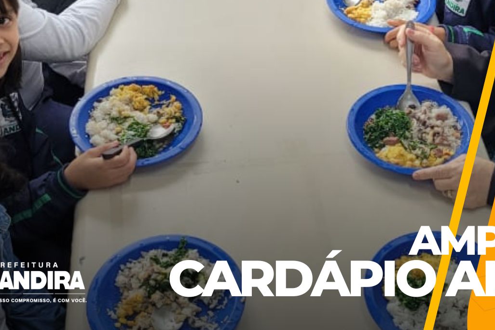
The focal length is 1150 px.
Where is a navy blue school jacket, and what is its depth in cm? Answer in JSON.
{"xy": [40, 187], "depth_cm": 185.5}
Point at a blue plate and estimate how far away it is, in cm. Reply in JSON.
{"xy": [167, 90], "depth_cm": 201.0}
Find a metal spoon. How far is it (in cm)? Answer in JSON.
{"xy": [407, 92], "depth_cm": 199.8}
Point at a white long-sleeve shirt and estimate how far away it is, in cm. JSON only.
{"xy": [30, 19], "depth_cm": 201.1}
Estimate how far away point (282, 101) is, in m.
2.00
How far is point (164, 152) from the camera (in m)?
1.91
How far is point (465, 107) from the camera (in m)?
1.99
